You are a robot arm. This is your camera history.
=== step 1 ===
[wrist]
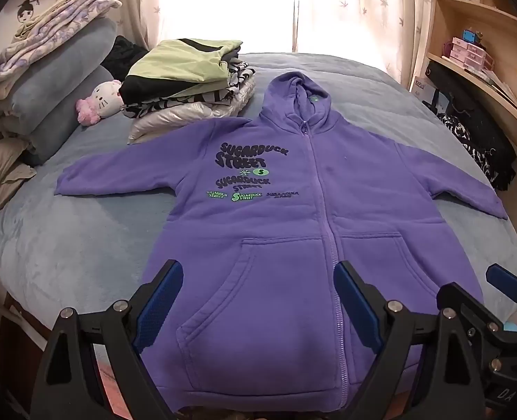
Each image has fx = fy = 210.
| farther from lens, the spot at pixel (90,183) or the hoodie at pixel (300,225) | The spot at pixel (90,183) |
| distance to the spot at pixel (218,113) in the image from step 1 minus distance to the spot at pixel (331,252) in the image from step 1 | 20.7 cm |
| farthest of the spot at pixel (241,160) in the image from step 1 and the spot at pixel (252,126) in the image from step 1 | The spot at pixel (252,126) in the image from step 1 |
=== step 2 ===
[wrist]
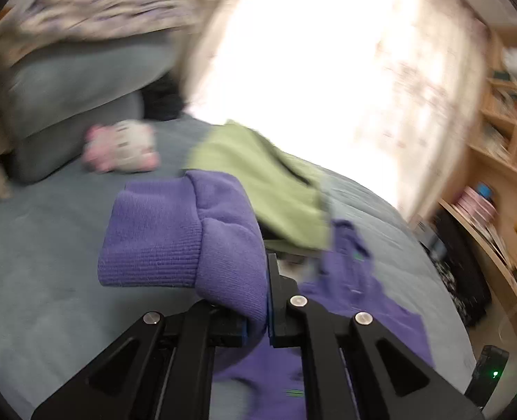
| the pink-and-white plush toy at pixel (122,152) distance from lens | 50.2 cm |
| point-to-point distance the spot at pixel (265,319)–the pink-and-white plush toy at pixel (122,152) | 60.9 cm |
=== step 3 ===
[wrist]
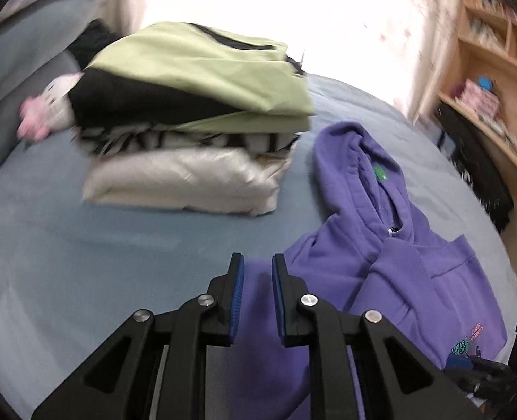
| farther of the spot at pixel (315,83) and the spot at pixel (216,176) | The spot at pixel (315,83) |
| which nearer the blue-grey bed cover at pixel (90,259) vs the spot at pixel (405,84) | The blue-grey bed cover at pixel (90,259) |
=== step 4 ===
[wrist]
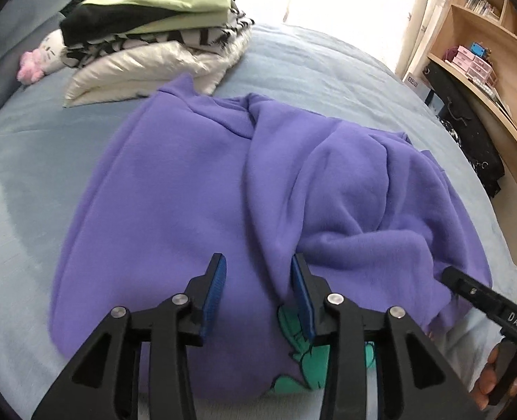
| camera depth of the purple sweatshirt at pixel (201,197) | 14.9 cm |
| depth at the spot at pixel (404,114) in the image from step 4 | 45.2 cm |
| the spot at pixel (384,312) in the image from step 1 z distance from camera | 7.2 cm |
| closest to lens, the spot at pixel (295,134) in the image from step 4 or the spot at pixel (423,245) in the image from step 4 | The spot at pixel (423,245) in the image from step 4 |
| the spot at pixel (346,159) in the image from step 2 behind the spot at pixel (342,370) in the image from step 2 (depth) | 134.5 cm |
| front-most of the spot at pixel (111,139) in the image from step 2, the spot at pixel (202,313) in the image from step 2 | The spot at pixel (202,313) in the image from step 2 |
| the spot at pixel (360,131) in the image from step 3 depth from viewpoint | 38.1 cm |
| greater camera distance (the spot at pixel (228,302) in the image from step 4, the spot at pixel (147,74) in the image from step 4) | The spot at pixel (147,74) in the image from step 4 |
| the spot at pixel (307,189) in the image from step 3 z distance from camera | 33.6 cm |
